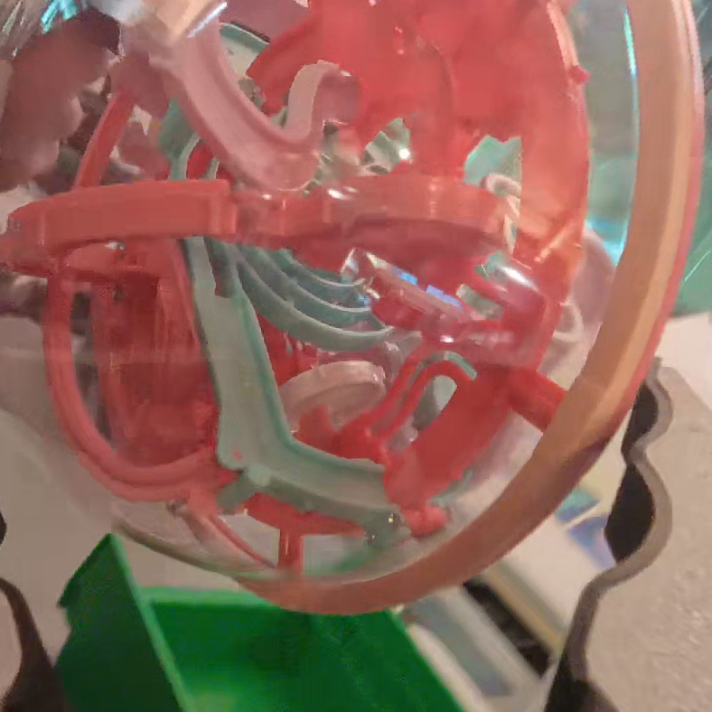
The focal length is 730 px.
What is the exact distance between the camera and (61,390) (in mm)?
117

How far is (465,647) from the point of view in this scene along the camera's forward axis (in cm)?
74.8

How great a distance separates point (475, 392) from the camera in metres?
0.112

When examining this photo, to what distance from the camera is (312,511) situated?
11.5 centimetres

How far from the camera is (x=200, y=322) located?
11.1cm

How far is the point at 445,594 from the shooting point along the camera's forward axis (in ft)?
2.710

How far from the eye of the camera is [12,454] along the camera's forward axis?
1.891ft

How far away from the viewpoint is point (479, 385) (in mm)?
112
